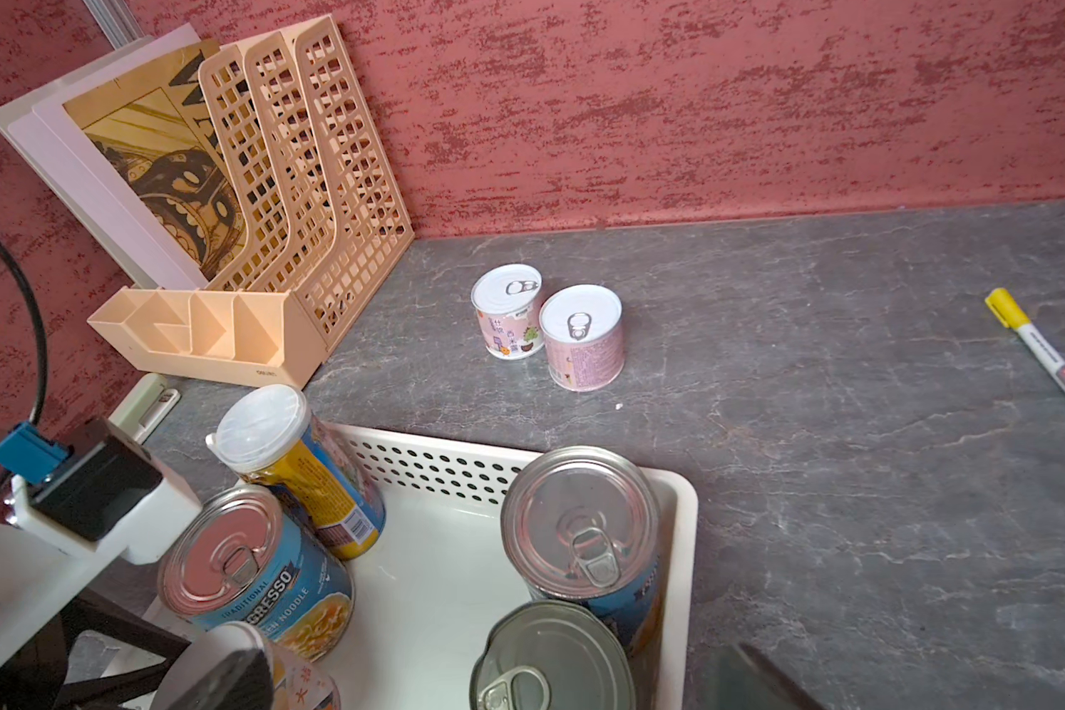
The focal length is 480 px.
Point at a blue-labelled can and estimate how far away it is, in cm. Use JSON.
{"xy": [247, 568], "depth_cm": 30.0}
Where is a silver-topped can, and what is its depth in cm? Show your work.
Location: (579, 509)
Edge pixels: (558, 598), (638, 470)
Span in pixels = √((638 − 558)² + (598 − 470)²) = 151 px
Physical span ≈ 7.9 cm
Distance = focal length × physical span / span in pixels = 480 × 7.9 / 151 = 25.1 cm
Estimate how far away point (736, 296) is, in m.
0.49
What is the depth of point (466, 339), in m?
0.56
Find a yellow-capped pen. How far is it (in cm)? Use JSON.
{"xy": [1002, 304], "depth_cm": 39.3}
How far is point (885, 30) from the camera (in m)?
0.44
